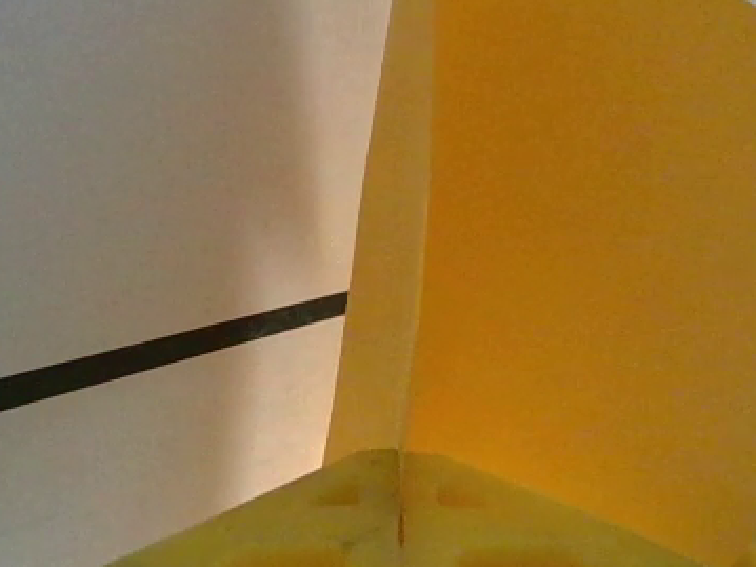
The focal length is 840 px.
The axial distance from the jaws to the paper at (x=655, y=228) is 1.9 cm.
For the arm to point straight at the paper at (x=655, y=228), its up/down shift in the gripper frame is 2.3 cm up.
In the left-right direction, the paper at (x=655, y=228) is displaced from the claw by 3.2 cm right.
